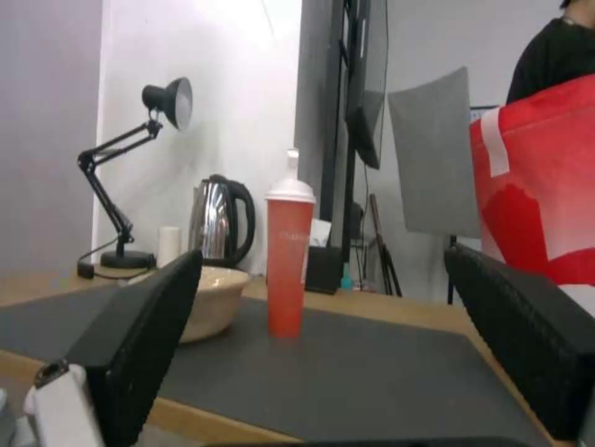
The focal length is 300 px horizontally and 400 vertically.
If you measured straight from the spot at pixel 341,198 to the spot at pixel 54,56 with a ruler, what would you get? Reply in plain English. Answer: Around 1282 millimetres.
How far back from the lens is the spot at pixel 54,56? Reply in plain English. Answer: It's 1091 millimetres away.
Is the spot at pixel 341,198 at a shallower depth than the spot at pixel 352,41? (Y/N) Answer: N
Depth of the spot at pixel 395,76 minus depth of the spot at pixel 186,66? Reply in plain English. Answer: I'd say 1915 millimetres.
